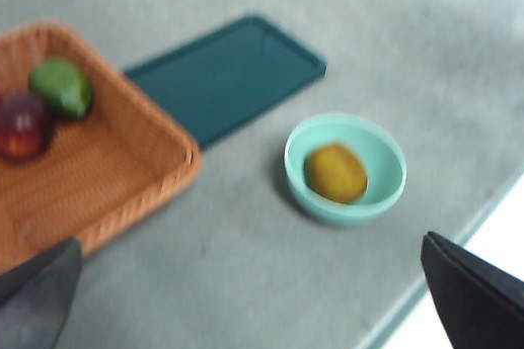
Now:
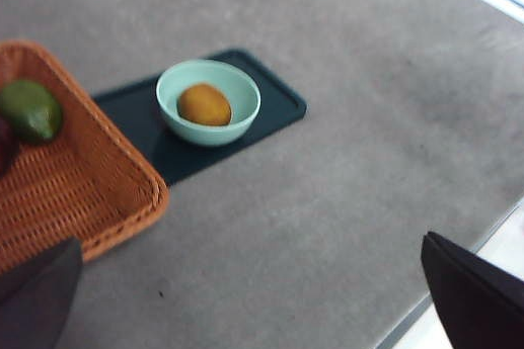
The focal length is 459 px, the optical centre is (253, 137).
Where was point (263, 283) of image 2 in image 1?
[298, 234]
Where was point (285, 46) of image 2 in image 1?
[300, 7]
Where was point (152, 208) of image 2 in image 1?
[186, 172]
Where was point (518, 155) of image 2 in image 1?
out of view
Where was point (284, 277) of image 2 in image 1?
[318, 227]
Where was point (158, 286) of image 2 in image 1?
[199, 243]
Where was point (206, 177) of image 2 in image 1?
[234, 140]
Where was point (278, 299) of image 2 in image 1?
[314, 248]
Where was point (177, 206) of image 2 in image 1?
[210, 169]
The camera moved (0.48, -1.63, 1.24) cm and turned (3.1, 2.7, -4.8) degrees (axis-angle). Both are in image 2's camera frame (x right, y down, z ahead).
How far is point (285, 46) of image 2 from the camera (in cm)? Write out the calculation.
In image 1: (300, 7)
Lens distortion: small
Corrected for the turn = (300, 7) rotated by (-3.1, -2.7, 4.8) degrees = (287, 37)
Disparity in y = 37 - 46 = -9 px, too small to triangulate
Depth ~ 72.8 cm
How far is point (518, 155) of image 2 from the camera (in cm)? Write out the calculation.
In image 1: out of view, so can't triangulate
Depth ~ 64.4 cm
